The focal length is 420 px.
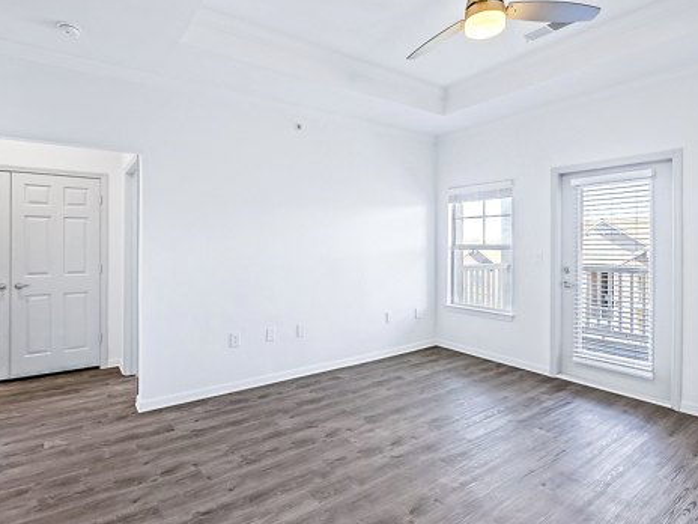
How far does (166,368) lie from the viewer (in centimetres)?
345

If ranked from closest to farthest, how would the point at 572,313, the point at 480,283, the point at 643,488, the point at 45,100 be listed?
the point at 643,488
the point at 45,100
the point at 572,313
the point at 480,283

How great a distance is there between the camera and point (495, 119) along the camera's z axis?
468 cm

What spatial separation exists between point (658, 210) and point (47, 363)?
590 cm

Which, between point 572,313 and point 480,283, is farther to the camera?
point 480,283

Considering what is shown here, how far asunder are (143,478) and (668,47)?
4.43 metres

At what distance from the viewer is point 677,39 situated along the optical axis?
2937 mm

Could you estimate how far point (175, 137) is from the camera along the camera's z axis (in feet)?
11.3

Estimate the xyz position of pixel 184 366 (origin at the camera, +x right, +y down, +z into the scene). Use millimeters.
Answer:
(-1408, 886, 3539)

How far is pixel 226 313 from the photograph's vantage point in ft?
12.4

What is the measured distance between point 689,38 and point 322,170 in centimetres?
301

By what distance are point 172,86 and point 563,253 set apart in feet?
13.1

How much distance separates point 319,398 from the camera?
3.68m

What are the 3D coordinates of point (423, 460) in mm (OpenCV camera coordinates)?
(453, 1218, 2671)

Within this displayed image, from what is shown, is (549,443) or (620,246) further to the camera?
(620,246)

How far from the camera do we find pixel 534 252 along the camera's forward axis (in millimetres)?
4488

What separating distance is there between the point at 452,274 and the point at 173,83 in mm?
3784

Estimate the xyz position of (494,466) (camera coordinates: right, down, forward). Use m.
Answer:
(0.86, 1.22, 2.62)

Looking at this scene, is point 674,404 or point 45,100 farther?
point 674,404

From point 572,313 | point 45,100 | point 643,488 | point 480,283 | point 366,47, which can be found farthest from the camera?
point 480,283

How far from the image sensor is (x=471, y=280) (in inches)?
204

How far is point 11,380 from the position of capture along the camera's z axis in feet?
13.1

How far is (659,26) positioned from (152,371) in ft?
14.9
